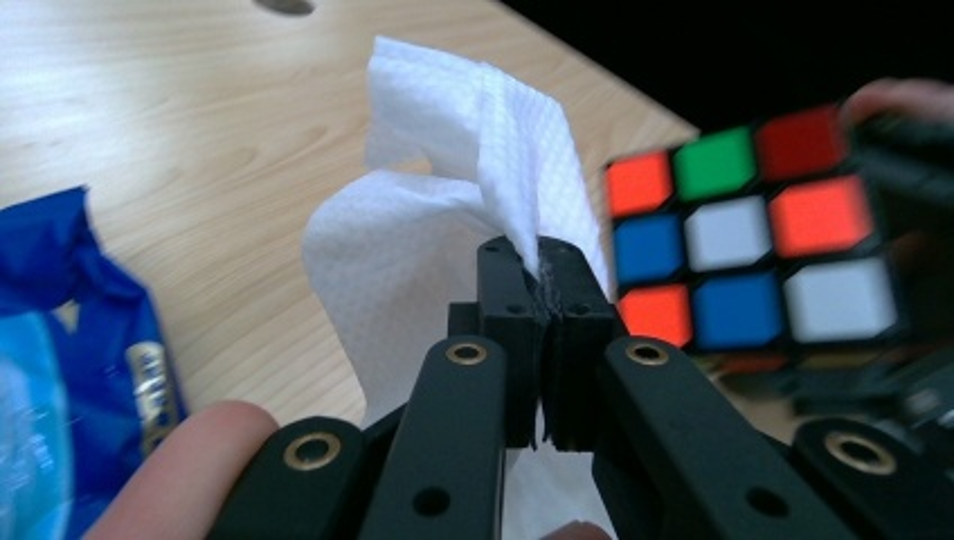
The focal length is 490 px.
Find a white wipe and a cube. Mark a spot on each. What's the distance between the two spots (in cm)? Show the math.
White wipe: pixel (451, 169), depth ≈ 13.5 cm
Cube: pixel (743, 237), depth ≈ 14.4 cm
Difference in the image plane ≈ 8.8 cm
Depth difference = 14.4 - 13.5 = 0.9 cm
Distance = √(difference in the image plane² + depth difference²) = √(8.8² + 0.9²) = 8.8 cm
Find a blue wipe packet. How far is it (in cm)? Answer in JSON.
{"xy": [68, 338], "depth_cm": 15.0}
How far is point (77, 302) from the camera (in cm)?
16.3
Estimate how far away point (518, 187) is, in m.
0.114
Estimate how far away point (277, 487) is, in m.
0.054
